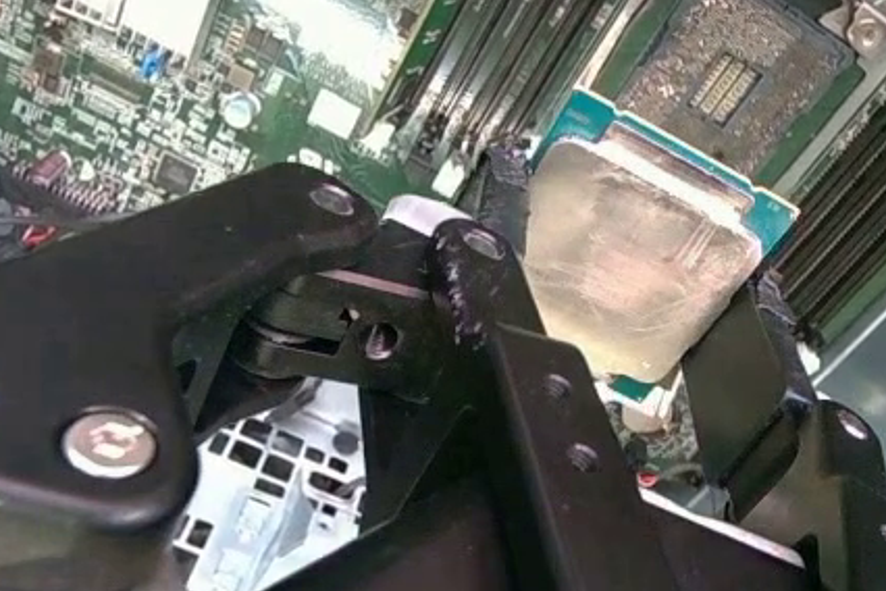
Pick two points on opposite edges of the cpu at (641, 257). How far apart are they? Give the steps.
Real size ~ 4.2 cm
Edge pixels: (529, 185), (721, 309)
Size in the image = sqrt((721 - 529)**2 + (309 - 185)**2) = 229 px
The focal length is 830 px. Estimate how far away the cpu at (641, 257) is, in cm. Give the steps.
Distance = focal length * real size / size in the image = 830 * 4.2 / 229 = 15.2 cm
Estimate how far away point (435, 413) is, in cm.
9.8
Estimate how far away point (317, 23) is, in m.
0.234
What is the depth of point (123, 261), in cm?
7.7
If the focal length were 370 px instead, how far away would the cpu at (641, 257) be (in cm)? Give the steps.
Distance = focal length * real size / size in the image = 370 * 4.2 / 229 = 6.8 cm
